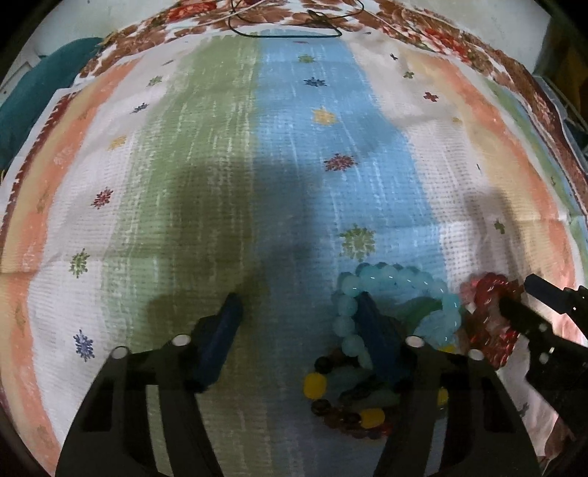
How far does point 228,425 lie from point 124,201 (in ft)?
0.520

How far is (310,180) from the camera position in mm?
138

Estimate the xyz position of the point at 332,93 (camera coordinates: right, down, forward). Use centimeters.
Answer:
(3.2, -14.1, 17.8)

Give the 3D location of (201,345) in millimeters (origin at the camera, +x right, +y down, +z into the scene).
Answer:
(-37, 39, 74)

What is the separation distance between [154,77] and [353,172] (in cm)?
28.3

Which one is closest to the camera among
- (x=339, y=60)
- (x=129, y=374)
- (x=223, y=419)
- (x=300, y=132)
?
(x=129, y=374)

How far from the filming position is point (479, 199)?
0.453 ft

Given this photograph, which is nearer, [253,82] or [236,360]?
[236,360]

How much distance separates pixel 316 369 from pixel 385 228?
87 millimetres

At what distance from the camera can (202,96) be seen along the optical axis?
0.557ft

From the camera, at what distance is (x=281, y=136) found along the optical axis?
0.152m

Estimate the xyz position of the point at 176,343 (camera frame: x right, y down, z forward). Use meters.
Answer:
(-0.047, 0.039, 0.072)

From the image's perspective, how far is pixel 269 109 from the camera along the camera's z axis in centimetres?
16.4

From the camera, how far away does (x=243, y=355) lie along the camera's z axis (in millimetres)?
100

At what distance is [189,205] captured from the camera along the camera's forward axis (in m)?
0.128

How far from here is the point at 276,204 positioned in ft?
0.430

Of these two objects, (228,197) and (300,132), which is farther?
(300,132)

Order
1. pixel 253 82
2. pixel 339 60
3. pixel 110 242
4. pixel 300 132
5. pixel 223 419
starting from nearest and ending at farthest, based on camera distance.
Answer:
pixel 223 419
pixel 110 242
pixel 300 132
pixel 253 82
pixel 339 60

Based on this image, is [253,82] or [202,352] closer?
[202,352]

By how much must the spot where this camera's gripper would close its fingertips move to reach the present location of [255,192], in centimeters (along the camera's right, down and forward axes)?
(-2.6, -6.5, 0.3)

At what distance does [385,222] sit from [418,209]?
2.8cm

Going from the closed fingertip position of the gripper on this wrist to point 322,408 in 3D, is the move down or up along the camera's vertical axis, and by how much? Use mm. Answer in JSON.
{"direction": "down", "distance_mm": 46}

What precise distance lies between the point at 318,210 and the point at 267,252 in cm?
3.8

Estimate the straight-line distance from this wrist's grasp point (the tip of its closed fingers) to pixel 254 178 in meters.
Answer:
0.080

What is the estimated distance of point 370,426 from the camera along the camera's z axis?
0.083 meters

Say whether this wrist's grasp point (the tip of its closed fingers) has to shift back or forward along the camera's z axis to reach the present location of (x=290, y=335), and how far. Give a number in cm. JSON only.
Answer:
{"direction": "back", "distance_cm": 2.4}
